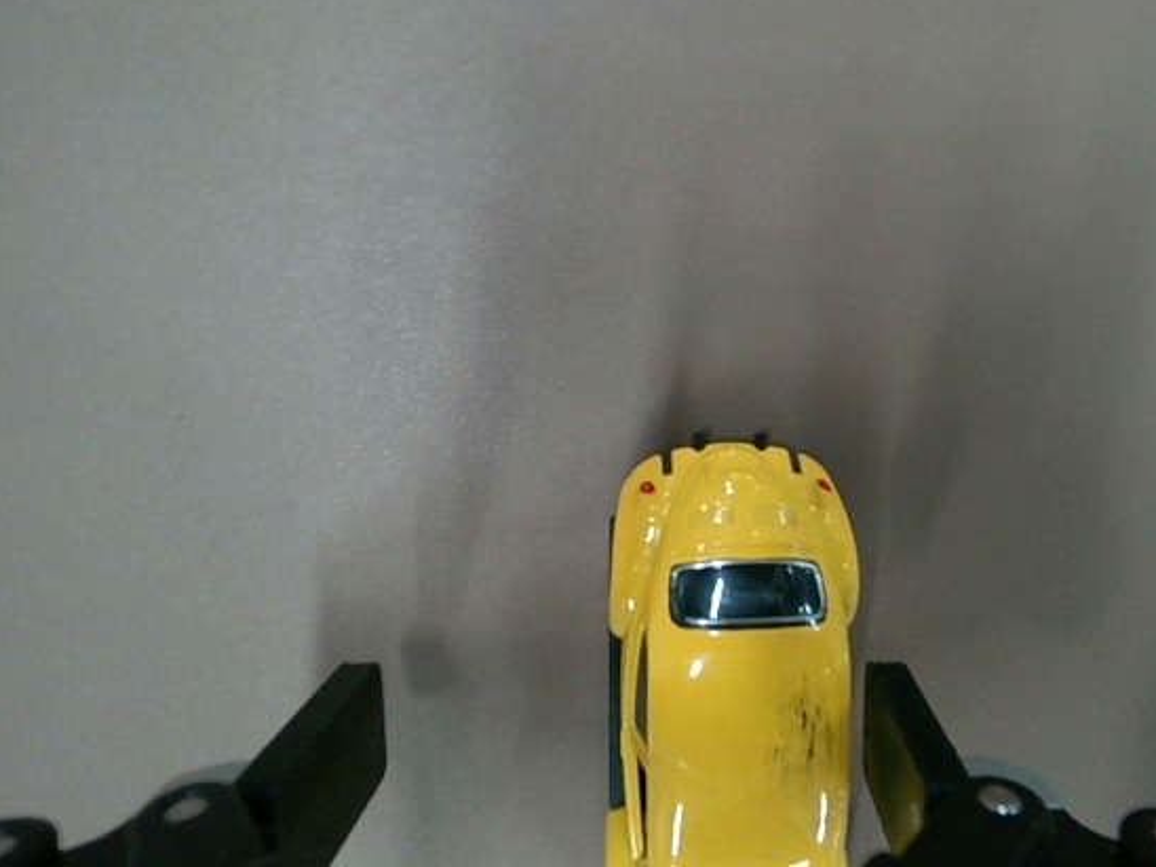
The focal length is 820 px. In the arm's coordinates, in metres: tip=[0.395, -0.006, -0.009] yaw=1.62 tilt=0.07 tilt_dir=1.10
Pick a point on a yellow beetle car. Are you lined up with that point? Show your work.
Yellow beetle car: at (735, 555)
Spot straight below the gripper: (626, 679)
Gap right in the picture ≈ 0.019 m
Gap up in the picture ≈ 0.036 m
Picture right, in the arm's axes = (cos(yaw), sin(yaw)) = (cos(1.62), sin(1.62)) = (-0.049, 0.999)
Picture up, in the arm's axes = (-sin(yaw), cos(yaw)) = (-0.999, -0.049)
Move = gap right · picture right + gap up · picture up = 0.019 · (-0.049, 0.999) + 0.036 · (-0.999, -0.049) = (-0.037, 0.017) m
New position = tip + move = (0.395, -0.006) + (-0.037, 0.017) = (0.358, 0.011) m
Length of the move = √((-0.037)² + 0.017²) = 0.041 m
Lined up (within 0.02 m)? 0.041 ≥ 0.02, so no
